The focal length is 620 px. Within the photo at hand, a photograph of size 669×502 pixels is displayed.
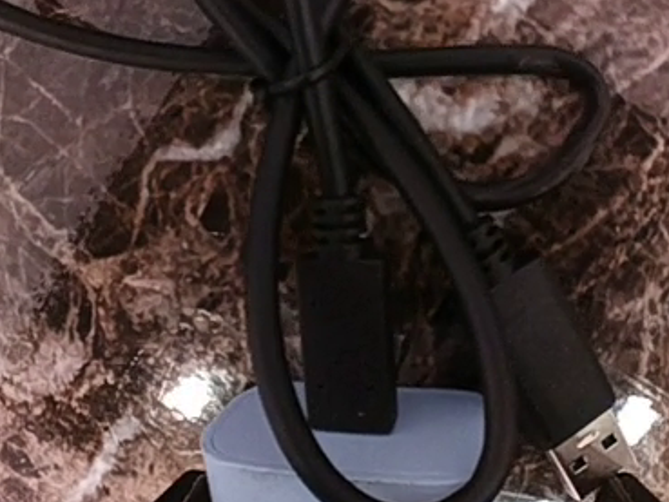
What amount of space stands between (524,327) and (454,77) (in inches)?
1.53

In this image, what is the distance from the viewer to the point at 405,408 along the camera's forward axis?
0.287 ft

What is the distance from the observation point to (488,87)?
0.090 m

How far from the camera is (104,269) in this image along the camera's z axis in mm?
106

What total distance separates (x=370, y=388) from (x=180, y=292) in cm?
3.9

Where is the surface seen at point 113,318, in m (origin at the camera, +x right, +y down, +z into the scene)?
(-0.040, 0.012, 0.107)

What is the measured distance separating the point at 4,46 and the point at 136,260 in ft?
0.155

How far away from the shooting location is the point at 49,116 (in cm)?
10.1

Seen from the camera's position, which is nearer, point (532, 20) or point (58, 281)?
point (532, 20)

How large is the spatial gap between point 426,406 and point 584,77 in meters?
0.055

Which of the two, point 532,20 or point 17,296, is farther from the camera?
point 17,296

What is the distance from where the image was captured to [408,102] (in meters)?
0.092

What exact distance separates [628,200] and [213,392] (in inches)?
3.04

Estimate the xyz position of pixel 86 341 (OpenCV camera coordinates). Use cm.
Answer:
(-4.6, 1.7, 10.9)

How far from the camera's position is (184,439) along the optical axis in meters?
0.110

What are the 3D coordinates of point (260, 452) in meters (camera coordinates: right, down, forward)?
(-0.010, 0.027, 0.082)

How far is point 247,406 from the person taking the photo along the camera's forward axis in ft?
0.303

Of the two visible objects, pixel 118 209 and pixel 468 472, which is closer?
pixel 468 472

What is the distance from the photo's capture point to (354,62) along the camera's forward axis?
0.288 feet

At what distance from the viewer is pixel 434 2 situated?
88mm
